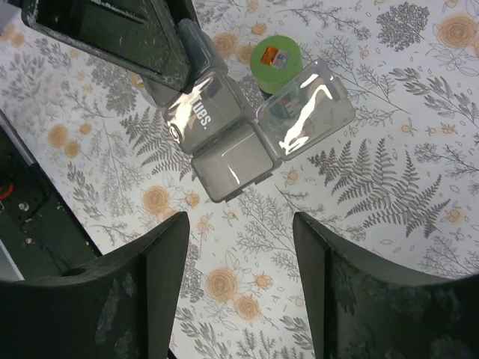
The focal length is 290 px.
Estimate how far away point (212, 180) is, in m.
0.145
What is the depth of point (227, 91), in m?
0.136
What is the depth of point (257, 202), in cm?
37.2
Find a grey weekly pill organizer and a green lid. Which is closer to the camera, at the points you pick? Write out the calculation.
Grey weekly pill organizer: pixel (236, 145), depth ~ 13.8 cm
Green lid: pixel (275, 63), depth ~ 27.6 cm
Compare the depths: 13.8 < 27.6
Closer: grey weekly pill organizer
